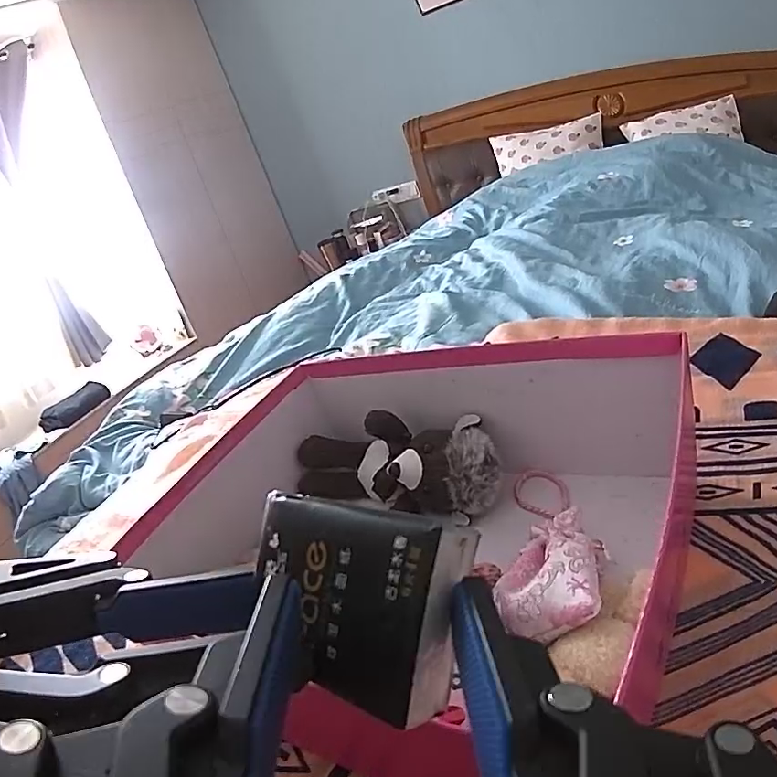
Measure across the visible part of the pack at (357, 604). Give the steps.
True size ≈ 4.6 cm
Opposite edges: (340, 697), (376, 503)
Apparent size = √((376 − 340)² + (697 − 503)²) = 197 px
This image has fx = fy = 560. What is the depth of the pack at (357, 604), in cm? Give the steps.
Distance = focal length × true size ÷ apparent size = 560 × 4.6 ÷ 197 = 13.1 cm
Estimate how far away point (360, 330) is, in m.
1.210
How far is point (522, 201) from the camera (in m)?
1.592
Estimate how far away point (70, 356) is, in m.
2.396
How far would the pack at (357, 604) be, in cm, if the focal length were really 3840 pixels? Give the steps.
Distance = focal length × true size ÷ apparent size = 3840 × 4.6 ÷ 197 = 89.7 cm
